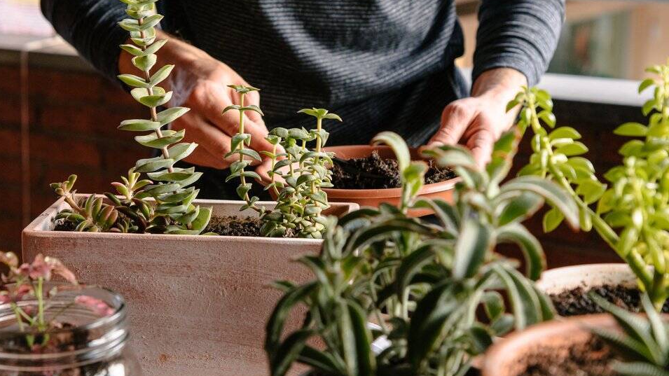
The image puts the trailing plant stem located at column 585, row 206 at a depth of 104.1 cm.
